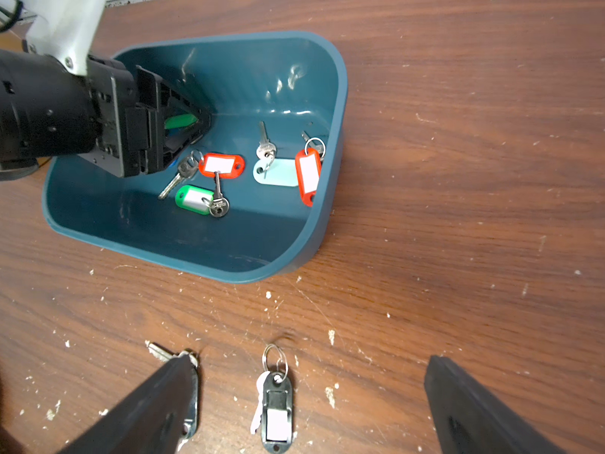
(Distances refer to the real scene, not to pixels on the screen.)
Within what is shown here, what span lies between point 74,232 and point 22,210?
0.799 ft

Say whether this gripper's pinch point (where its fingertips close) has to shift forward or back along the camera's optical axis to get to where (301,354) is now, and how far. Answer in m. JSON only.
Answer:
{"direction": "forward", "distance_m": 0.094}

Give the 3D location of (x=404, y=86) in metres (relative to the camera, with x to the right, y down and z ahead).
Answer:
(0.090, -0.116, 0.227)

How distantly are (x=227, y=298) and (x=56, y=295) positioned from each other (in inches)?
8.40

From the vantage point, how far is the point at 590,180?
172 millimetres

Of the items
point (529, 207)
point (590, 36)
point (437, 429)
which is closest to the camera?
point (437, 429)

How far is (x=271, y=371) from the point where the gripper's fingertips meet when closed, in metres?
0.111

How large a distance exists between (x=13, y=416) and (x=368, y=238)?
37.8 centimetres

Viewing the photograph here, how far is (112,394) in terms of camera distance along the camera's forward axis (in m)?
0.222

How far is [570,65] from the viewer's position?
7.71 inches

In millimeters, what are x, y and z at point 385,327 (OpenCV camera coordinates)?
(58, 66, 180)

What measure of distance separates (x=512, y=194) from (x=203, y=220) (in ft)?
0.820

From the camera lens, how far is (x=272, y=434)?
176mm

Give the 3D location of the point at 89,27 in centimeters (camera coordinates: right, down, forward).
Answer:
(-13.5, -11.7, 15.7)

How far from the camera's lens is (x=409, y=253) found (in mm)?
189

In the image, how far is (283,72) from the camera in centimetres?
20.5

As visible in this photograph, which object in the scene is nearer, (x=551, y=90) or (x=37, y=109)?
(x=37, y=109)

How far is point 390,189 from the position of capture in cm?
20.5

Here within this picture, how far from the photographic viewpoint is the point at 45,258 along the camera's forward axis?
11.52 inches

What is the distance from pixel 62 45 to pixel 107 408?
26.4cm

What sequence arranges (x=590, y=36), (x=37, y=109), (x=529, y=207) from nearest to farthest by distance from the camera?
(x=37, y=109), (x=529, y=207), (x=590, y=36)

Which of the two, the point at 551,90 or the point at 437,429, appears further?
the point at 551,90

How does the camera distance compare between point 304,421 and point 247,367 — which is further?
point 247,367

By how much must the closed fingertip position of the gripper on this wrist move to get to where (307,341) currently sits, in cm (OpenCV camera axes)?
(0.6, 2.9, 9.6)

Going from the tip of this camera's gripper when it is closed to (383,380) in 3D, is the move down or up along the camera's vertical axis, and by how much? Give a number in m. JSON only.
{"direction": "down", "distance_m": 0.045}

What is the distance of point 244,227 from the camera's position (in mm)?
230

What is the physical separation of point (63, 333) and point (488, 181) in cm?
40.9
